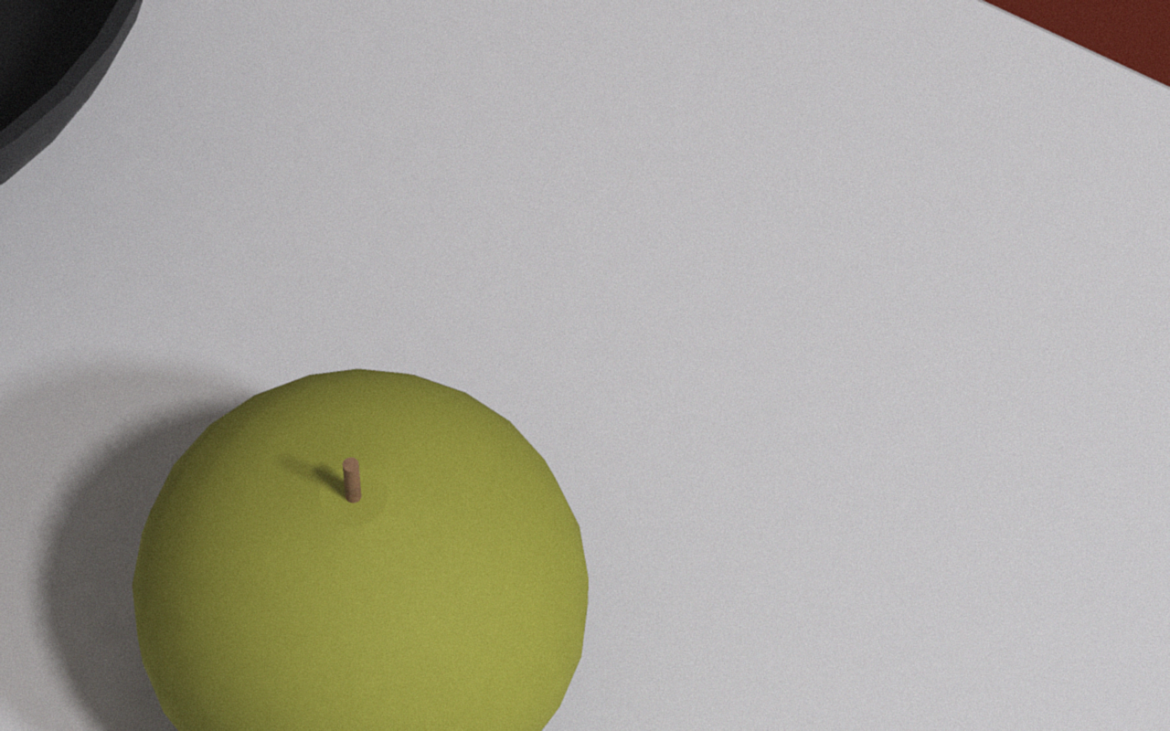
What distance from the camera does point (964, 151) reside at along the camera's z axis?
700 millimetres

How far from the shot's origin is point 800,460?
0.666m

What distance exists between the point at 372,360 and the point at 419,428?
83mm

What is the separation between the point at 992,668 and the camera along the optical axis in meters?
0.647

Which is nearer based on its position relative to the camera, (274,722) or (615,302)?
(274,722)

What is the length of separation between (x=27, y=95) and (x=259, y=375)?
6.8 centimetres

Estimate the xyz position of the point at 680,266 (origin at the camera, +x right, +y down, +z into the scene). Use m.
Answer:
(0.017, -0.018, 0.686)

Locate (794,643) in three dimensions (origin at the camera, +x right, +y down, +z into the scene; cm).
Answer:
(3.6, 4.8, 64.8)

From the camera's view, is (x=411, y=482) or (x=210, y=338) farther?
(x=210, y=338)

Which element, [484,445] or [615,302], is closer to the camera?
[484,445]

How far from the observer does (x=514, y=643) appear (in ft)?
1.931

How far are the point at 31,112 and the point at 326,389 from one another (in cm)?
8.0

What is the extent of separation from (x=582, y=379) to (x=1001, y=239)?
0.269 feet

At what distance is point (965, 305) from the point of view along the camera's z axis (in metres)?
0.683

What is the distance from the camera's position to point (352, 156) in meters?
0.697

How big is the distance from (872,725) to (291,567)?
115 millimetres

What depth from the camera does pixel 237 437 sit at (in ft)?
1.959

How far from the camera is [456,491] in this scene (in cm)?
58.8

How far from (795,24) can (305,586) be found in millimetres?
185

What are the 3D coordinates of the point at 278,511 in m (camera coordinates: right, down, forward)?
(-0.047, 0.023, 0.585)

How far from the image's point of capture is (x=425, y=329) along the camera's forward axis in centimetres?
67.9
